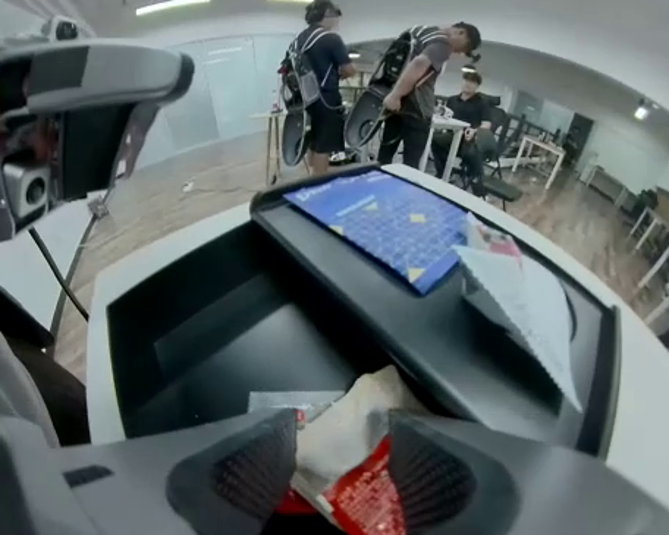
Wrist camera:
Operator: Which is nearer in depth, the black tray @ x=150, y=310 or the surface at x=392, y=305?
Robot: The surface at x=392, y=305.
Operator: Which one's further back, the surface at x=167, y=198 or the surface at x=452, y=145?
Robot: The surface at x=167, y=198.
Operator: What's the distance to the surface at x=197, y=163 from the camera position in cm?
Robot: 320.4 cm.
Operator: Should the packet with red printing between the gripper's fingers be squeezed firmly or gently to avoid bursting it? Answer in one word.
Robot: Gently
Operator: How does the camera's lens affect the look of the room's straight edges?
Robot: They look curved, fisheye-style
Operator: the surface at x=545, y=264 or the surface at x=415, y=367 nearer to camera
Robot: The surface at x=415, y=367.
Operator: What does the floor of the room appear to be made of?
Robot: Wood or wood-look planks
